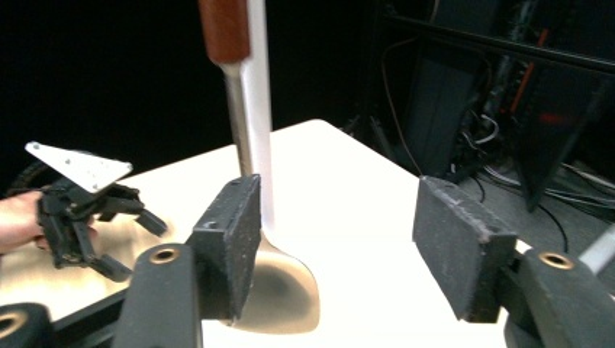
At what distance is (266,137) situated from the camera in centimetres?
18.6

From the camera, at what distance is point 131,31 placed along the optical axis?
2.935 feet

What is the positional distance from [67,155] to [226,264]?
354 mm

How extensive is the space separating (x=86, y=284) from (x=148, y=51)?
0.781m

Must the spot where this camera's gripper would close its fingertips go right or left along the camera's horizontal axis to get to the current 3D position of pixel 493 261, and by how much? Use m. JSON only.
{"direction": "right", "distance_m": 0.032}

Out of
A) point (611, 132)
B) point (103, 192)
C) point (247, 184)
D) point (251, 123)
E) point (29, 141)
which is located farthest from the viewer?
point (611, 132)

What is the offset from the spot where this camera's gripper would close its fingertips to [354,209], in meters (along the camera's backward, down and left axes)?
(-0.380, 0.049, -0.065)

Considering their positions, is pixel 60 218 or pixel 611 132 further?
pixel 611 132

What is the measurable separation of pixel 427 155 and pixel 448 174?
0.140m

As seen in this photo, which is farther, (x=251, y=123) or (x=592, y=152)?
(x=592, y=152)

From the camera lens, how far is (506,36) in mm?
1434

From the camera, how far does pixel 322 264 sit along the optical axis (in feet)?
1.310

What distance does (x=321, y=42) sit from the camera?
1.266m

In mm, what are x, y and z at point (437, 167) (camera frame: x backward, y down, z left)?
(-1426, -29, -590)

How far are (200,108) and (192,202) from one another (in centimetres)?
70.1

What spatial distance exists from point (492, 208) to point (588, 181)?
0.588 m

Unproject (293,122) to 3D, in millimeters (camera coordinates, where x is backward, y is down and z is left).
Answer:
(-1379, -224, 58)

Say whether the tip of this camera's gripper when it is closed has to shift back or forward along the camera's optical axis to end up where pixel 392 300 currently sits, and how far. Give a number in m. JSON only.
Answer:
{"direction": "forward", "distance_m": 0.256}

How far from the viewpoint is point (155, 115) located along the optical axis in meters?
1.043

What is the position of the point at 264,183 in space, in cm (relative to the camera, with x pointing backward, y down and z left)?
(-20.4, 0.6, 2.7)

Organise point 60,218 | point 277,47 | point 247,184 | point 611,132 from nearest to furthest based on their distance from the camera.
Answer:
point 247,184, point 60,218, point 277,47, point 611,132

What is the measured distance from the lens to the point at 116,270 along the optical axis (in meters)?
0.347

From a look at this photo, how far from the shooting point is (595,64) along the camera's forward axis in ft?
2.438

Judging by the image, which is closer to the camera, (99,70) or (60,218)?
(60,218)

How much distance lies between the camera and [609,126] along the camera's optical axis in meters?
1.583

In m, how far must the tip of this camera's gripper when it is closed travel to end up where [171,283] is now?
0.066

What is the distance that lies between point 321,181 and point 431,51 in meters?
0.975
